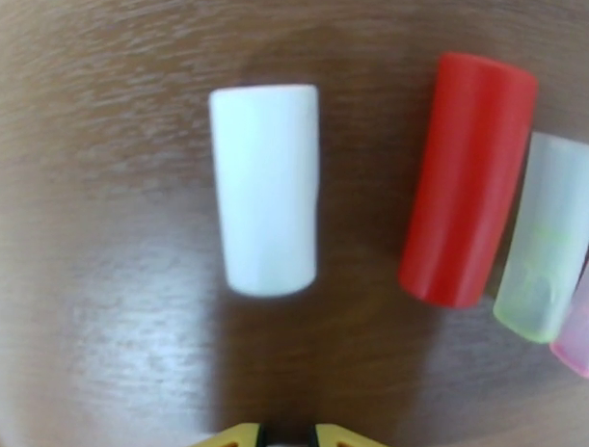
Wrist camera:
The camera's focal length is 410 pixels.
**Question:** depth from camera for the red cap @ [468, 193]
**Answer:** 5.8 centimeters

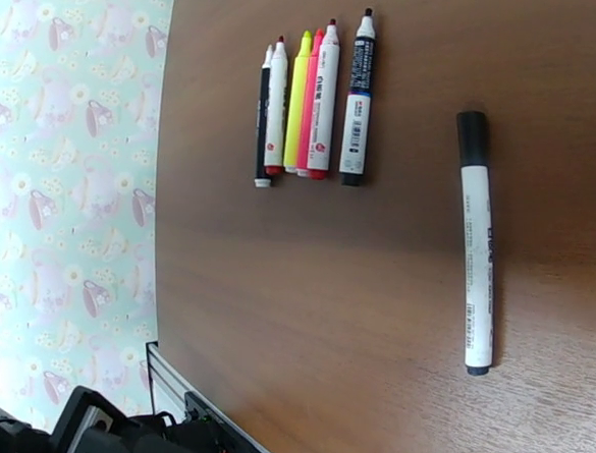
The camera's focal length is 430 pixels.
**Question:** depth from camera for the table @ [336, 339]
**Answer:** 32.3 centimeters

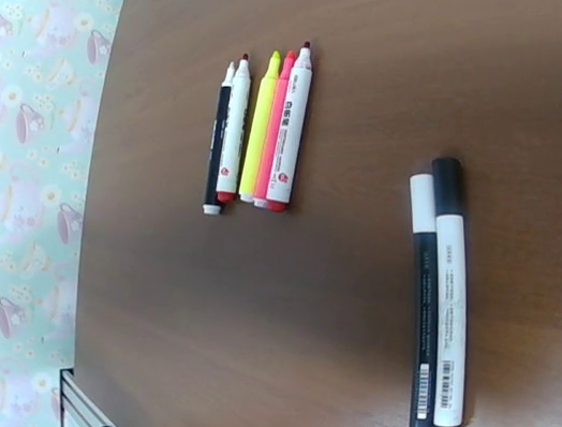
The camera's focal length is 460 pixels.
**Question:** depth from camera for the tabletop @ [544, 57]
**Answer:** 19.8 centimeters

